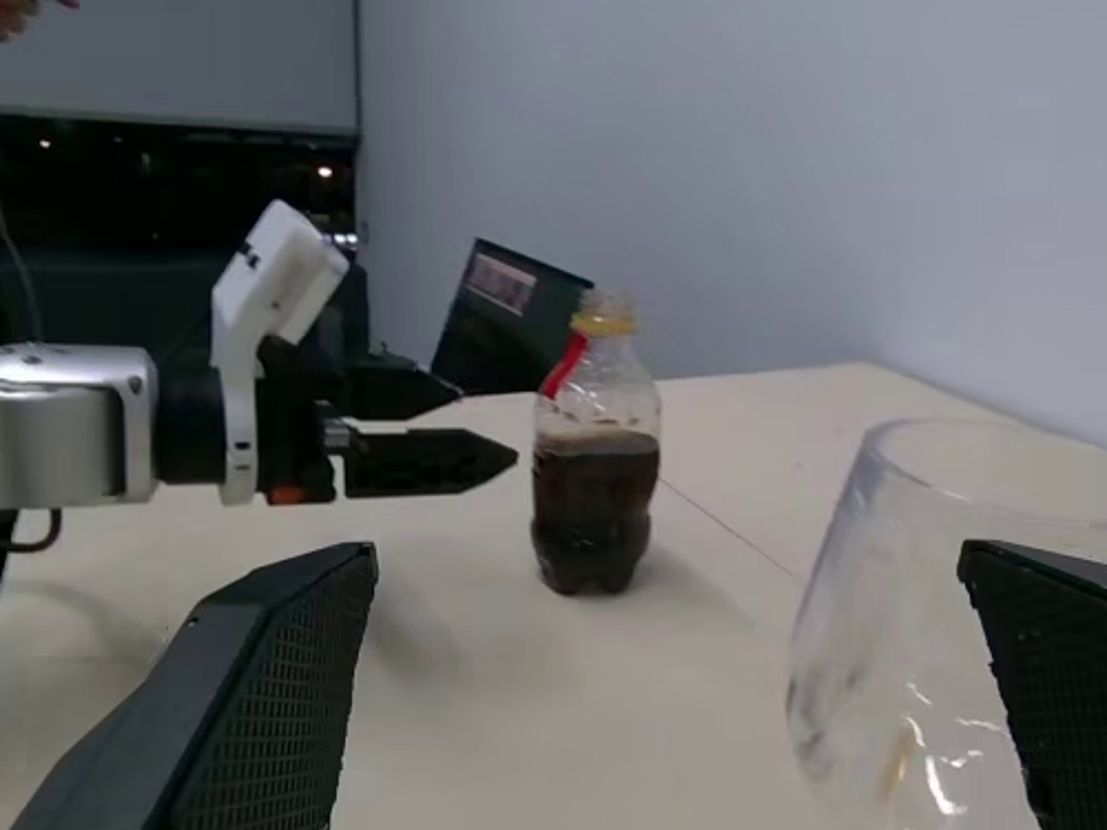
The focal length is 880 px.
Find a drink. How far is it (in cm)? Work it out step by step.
Location: (596, 481)
Edges: (537, 510), (647, 513)
Size in the image = sqrt((647 - 537)^2 + (513 - 510)^2) = 110 px
True size ≈ 5.5 cm
Distance from the camera = focal length * true size / size in the image = 880 * 5.5 / 110 = 44.0 cm
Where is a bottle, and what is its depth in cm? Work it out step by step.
Location: (596, 408)
Edges: (591, 590), (603, 292)
Size in the image = sqrt((603 - 591)^2 + (590 - 292)^2) = 298 px
True size ≈ 14.7 cm
Distance from the camera = focal length * true size / size in the image = 880 * 14.7 / 298 = 43.4 cm
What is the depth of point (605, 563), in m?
0.431
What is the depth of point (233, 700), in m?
0.065
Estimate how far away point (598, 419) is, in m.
0.411
